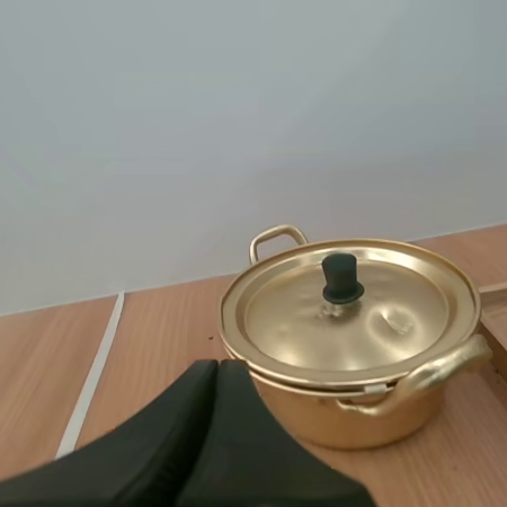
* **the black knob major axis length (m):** 0.032
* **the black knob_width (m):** 0.020
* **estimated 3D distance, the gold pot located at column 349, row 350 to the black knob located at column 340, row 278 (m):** 0.048
